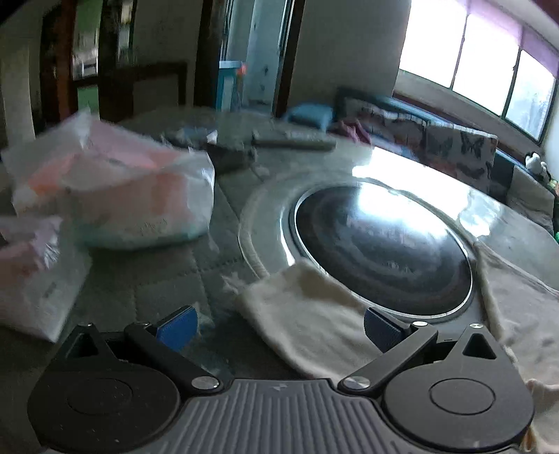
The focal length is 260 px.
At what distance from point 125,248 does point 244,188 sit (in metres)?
0.159

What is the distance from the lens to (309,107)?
4.680ft

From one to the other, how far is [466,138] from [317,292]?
1930 millimetres

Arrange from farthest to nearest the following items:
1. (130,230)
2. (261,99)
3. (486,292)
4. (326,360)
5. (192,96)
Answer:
(261,99)
(192,96)
(486,292)
(130,230)
(326,360)

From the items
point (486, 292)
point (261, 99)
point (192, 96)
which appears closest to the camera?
point (486, 292)

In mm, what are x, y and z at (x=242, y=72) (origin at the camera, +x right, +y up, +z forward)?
(-543, 2385, 2962)

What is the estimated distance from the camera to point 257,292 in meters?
0.176

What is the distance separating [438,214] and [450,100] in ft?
8.128

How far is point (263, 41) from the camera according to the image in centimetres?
318.7

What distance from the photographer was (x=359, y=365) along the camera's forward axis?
14.8cm

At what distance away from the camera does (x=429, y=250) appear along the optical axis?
27.4 cm

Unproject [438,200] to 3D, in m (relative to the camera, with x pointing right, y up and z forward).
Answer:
(0.272, 0.078, 0.387)

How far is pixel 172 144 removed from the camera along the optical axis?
0.263m

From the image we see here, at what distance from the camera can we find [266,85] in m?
3.597

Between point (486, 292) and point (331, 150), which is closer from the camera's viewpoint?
point (486, 292)

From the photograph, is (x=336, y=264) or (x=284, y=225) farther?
(x=284, y=225)

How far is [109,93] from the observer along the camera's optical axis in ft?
6.608

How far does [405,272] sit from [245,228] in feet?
0.535

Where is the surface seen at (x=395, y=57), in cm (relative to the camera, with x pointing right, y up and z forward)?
(83.1, 138.4, 139.4)

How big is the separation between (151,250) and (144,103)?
2589 mm

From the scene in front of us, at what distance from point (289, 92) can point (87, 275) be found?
2.039m

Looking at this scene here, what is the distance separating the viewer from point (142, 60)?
5.763 feet

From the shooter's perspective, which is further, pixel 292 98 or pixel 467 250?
pixel 292 98
